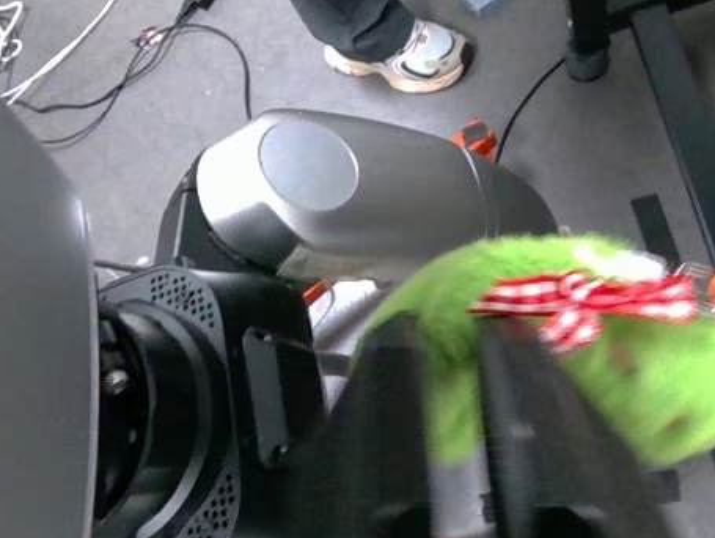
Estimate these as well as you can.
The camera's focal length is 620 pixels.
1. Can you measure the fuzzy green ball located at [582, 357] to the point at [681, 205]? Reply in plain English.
0.95 m
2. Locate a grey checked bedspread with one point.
I can't find the grey checked bedspread in this picture.
